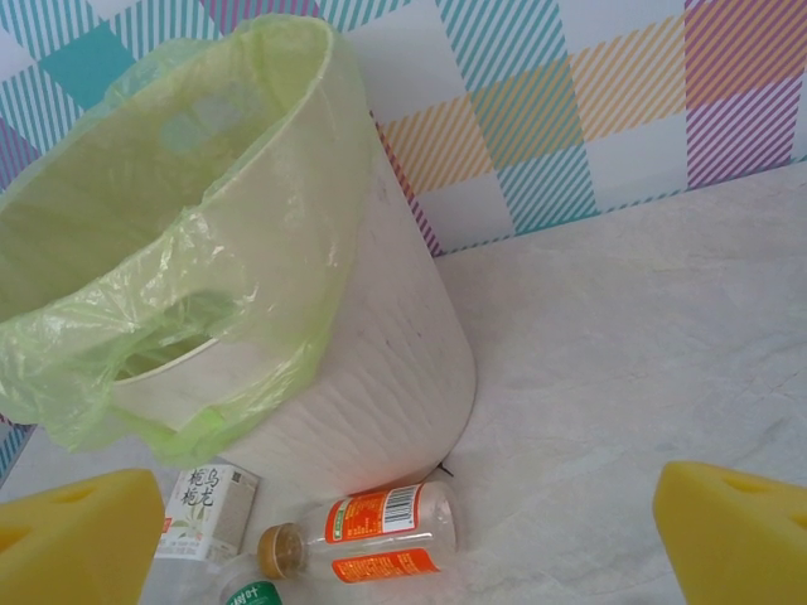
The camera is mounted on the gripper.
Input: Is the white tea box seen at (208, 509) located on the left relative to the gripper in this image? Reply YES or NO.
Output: YES
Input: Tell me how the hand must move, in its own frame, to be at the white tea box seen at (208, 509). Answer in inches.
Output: Left 6 in, down 11 in, forward 9 in
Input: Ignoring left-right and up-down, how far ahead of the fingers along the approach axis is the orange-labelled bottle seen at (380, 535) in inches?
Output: 6 in
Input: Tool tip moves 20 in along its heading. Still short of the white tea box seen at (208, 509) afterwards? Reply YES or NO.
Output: NO
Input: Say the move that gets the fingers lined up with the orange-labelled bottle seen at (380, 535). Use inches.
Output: Left 1 in, down 8 in
